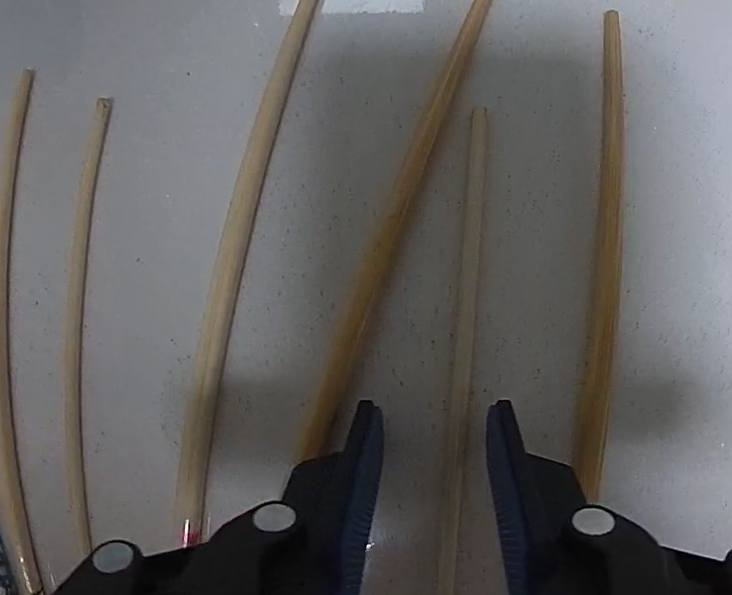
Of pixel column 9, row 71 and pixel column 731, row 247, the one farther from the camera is pixel column 9, row 71.
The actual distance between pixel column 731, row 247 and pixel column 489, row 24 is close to 9.9 cm.
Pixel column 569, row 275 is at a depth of 13.1 cm.
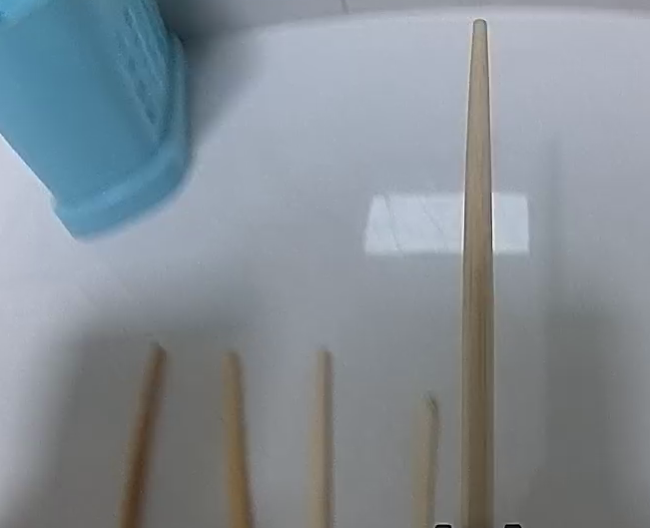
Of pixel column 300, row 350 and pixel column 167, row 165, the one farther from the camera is pixel column 167, row 165.
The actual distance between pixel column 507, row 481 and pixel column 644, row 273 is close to 10.5 cm.
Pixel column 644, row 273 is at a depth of 22.6 cm.
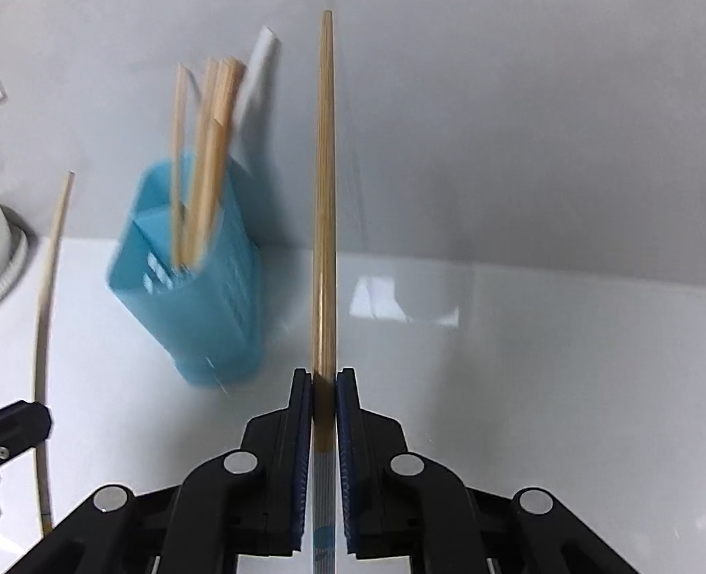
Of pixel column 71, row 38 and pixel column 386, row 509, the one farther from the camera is pixel column 71, row 38.
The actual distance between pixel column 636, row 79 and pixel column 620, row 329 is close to 22.1 cm.
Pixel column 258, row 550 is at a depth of 6.6 cm.
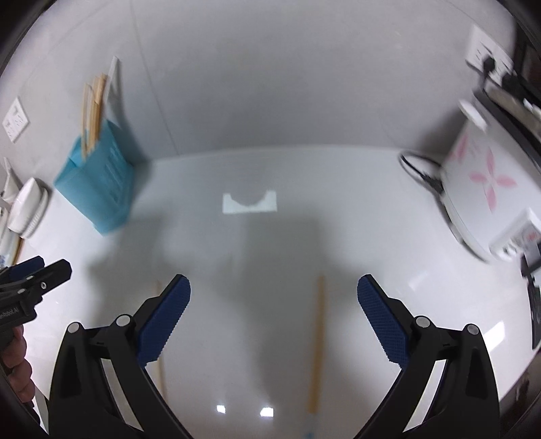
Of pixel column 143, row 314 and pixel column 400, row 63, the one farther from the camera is pixel column 400, row 63.
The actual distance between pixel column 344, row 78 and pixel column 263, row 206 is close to 22.8 cm.
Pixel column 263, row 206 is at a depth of 28.9 cm.
